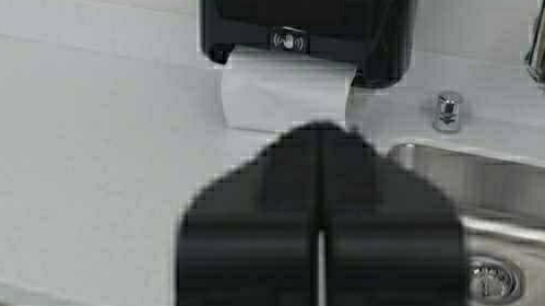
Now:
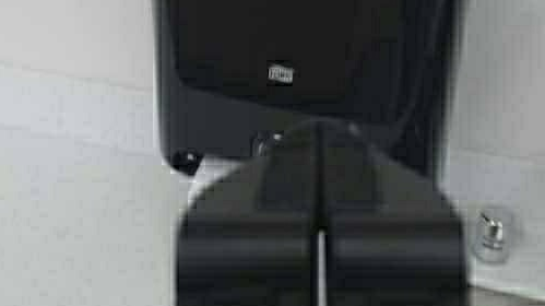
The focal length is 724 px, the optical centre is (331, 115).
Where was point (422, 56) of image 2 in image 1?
out of view
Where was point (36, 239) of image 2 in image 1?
[107, 117]
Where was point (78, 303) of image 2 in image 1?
[144, 153]
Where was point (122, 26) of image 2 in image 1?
out of view
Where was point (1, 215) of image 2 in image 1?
[79, 102]
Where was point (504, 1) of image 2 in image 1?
out of view
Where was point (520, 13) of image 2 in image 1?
out of view
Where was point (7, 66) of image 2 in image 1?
out of view
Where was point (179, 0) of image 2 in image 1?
out of view
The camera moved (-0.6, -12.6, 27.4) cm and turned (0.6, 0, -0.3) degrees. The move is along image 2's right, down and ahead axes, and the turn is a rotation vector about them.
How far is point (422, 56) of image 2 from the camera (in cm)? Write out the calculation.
Match in image 1: out of view, so can't triangulate
Depth by eye ≈ 64.3 cm
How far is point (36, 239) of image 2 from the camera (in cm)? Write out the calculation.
Match in image 1: (107, 117)
Lens distortion: small
Without the rotation = (107, 117) rotated by (-0.6, 0, 0.3) degrees = (107, 123)
Disparity in y = 123 − 239 = -116 px
Pixels from centre = 123 − 115 = 8 px
Depth = (focal length × move down − pixels from centre × move ahead) / disparity = (724 × (-12.6) − 8 × 27.4) / (-116) = (-9122.4 − 219.2) / (-116) = -9341.6 / (-116) = 80.5 cm
